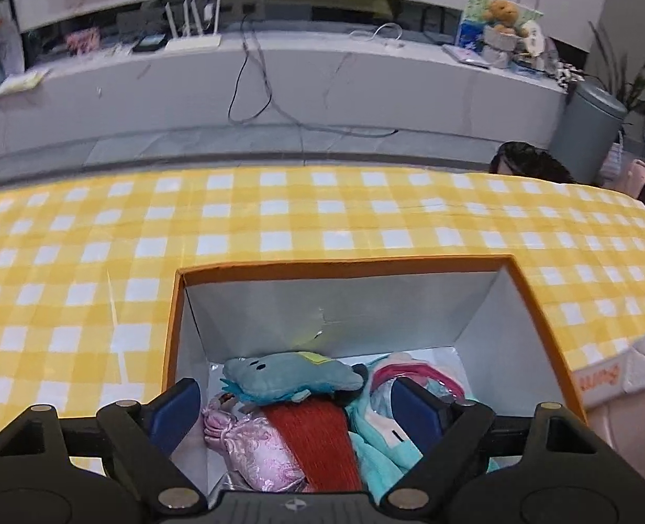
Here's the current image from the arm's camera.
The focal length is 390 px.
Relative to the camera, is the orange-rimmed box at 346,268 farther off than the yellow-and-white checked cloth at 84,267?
no

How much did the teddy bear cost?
Can't tell from the photo.

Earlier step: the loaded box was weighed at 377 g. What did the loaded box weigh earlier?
The loaded box weighed 377 g.

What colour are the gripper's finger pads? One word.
Blue

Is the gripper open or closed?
It is open.

